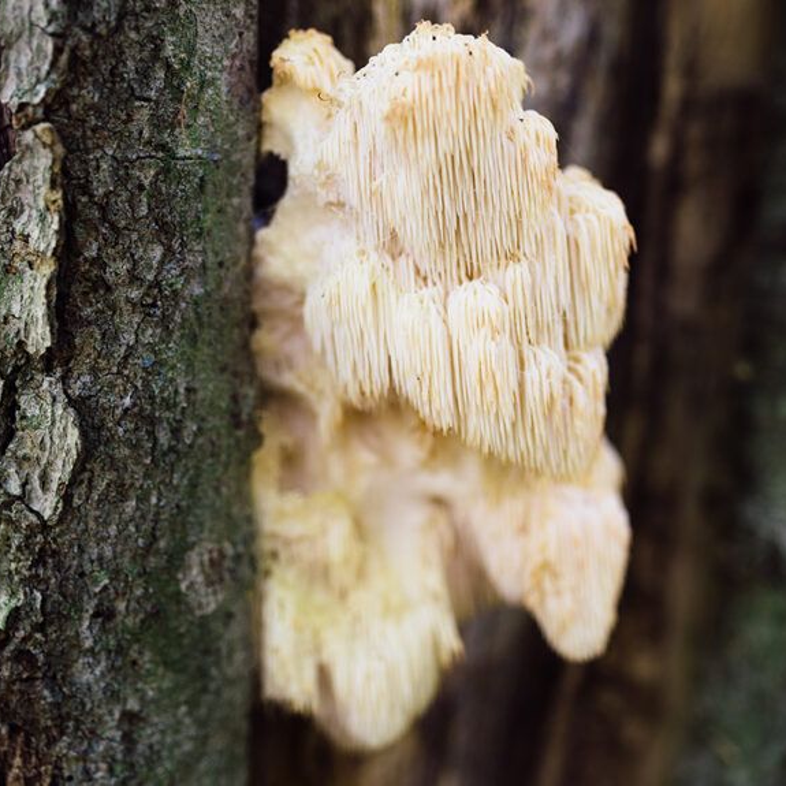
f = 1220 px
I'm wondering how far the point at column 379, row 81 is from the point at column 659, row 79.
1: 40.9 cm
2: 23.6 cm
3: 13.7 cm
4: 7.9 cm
2
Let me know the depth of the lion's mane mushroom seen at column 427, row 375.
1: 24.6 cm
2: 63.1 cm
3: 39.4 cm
3
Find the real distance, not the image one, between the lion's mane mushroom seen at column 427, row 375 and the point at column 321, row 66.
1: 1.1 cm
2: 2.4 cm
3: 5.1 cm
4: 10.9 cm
4
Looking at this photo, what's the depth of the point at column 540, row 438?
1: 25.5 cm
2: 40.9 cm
2
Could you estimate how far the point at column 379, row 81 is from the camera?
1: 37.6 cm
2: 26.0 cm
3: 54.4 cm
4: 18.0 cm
1
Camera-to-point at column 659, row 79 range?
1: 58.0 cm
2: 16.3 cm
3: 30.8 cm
1
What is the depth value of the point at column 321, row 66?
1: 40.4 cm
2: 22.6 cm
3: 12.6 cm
1
